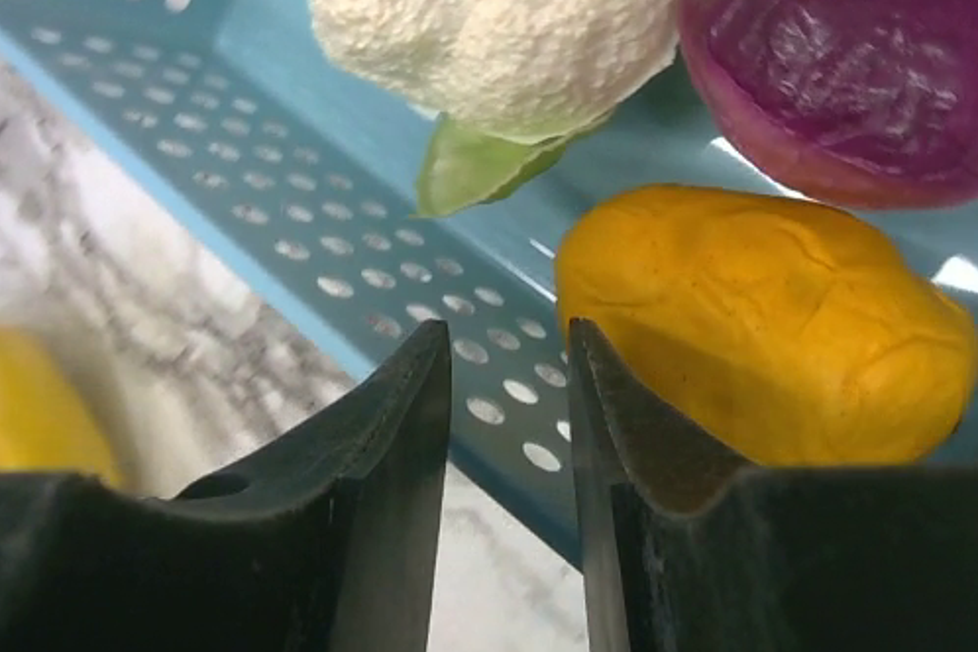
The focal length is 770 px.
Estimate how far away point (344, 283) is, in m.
0.18
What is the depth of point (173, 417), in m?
0.29
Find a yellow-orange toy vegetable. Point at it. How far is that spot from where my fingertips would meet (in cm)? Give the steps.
Where the fingertips would meet: pixel (507, 336), depth ≈ 14.9 cm
Yellow-orange toy vegetable: pixel (772, 328), depth ≈ 13.5 cm
Forward = object depth − fingertip depth = 13.5 − 14.9 = -1.4 cm
Right of the fingertips ≈ 4.7 cm
Down from the fingertips ≈ -0.3 cm
Total distance = √(forward² + right² + down²) = √((-1.4)² + 4.7² + (-0.3)²) = 4.9 cm
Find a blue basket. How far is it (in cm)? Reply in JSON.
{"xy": [162, 103], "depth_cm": 21.5}
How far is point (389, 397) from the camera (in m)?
0.10
